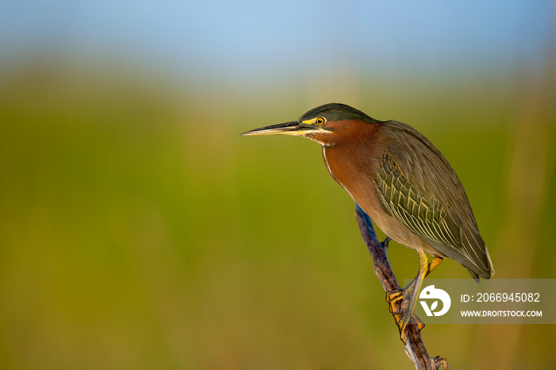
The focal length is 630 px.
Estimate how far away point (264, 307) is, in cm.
80.5
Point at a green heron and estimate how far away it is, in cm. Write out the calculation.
Position in the image: (397, 189)
Endpoints: (316, 108), (485, 277)
Span in pixels = sqrt((485 - 316)^2 + (277 - 108)^2) = 239 px
Real span: about 23.0 cm
Distance = focal length * real span / span in pixels = 630 * 23.0 / 239 = 60.6 cm
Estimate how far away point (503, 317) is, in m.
0.708
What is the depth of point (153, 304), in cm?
77.7
